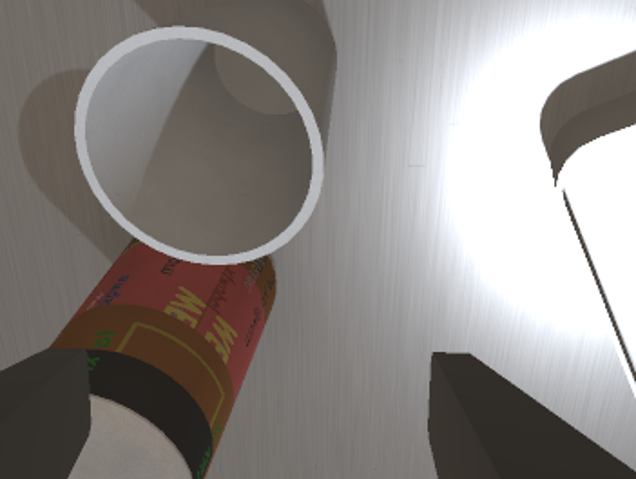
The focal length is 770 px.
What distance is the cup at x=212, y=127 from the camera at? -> 27.2 centimeters
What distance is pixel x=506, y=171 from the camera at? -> 29.1 centimeters
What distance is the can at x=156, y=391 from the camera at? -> 23.2 centimeters
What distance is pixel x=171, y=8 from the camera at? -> 28.2 centimeters
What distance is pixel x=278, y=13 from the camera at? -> 23.4 centimeters
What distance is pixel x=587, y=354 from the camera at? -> 32.5 centimeters
